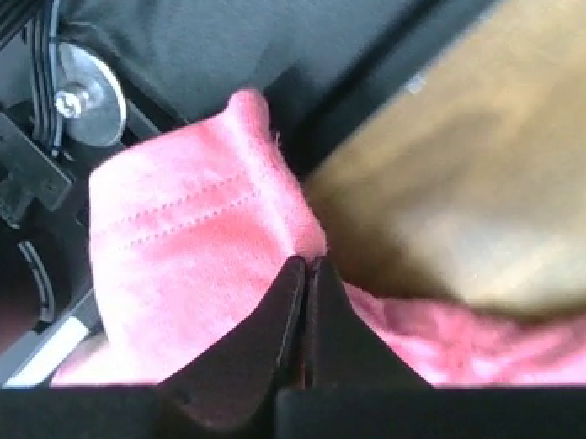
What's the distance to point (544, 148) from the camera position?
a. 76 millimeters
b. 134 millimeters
b. 134 millimeters
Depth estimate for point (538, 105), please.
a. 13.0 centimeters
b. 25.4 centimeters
a. 13.0 centimeters
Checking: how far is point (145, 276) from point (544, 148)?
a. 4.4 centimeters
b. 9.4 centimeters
b. 9.4 centimeters
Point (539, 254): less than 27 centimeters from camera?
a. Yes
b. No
a. Yes
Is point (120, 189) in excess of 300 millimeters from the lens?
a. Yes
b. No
b. No
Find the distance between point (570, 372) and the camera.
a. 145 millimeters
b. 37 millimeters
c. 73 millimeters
a. 145 millimeters
